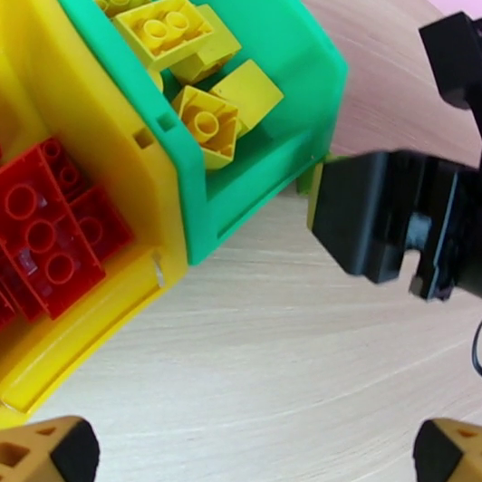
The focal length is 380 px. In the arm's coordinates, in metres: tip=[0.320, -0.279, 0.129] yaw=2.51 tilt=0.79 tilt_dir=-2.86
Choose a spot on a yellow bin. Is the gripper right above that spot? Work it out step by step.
Yellow bin: pixel (151, 219)
Going straight down, the gripper lands at: (137, 370)
Gap right in the image ≈ -0.012 m (measured parallel to the ground, though from here the point appears right of the landing spot)
Gap up in the image ≈ 0.068 m
Image right, in the arm's axes = (cos(yaw), sin(yaw)) = (cos(2.51), sin(2.51)) = (-0.807, 0.590)
Image up, in the arm's axes = (-sin(yaw), cos(yaw)) = (-0.590, -0.807)
Move = gap right * image right + gap up * image up = -0.012 * (-0.807, 0.590) + 0.068 * (-0.590, -0.807) = (-0.030, -0.062) m
Goal = tip + move = (0.320, -0.279) + (-0.030, -0.062) = (0.290, -0.341) m
Distance to move = sqrt((-0.030)^2 + (-0.062)^2) = 0.069 m
Lined up (within 0.02 m)? 0.069 >= 0.02, so no
